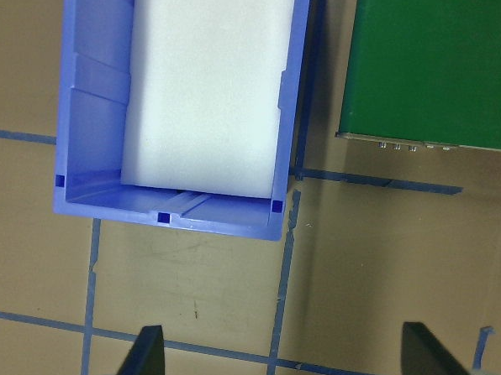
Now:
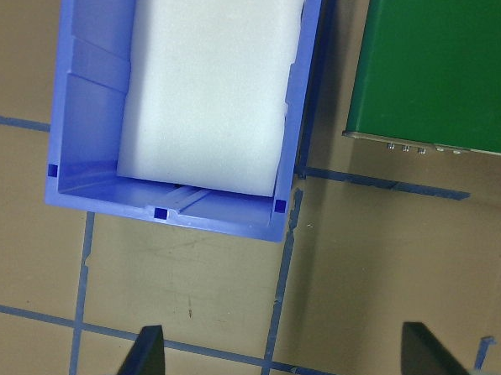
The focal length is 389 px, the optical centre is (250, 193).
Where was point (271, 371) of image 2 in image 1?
[277, 368]
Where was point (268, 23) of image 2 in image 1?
[260, 33]
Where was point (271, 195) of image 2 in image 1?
[269, 196]
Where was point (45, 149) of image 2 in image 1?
[52, 161]
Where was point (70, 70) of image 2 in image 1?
[73, 85]
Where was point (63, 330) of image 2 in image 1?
[74, 336]
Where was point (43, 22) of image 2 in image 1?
[45, 39]
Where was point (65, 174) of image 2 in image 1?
[72, 184]
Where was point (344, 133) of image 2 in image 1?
[337, 135]
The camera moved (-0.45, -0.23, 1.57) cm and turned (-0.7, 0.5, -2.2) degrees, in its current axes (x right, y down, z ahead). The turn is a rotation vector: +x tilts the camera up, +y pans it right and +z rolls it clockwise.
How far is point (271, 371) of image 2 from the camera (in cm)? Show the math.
In image 1: (277, 368)
Lens distortion: small
Corrected for the turn = (277, 368) rotated by (0.7, -0.5, 2.2) degrees = (267, 363)
Parallax in y = 363 − 371 = -8 px, too small to triangulate
Estimated depth ≈ 47.3 cm
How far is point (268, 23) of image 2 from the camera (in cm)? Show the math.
In image 1: (260, 33)
Lens distortion: small
Corrected for the turn = (260, 33) rotated by (0.7, -0.5, 2.2) degrees = (263, 28)
Parallax in x = 263 − 268 = -5 px, too small to triangulate
Estimated depth ≈ 39.2 cm
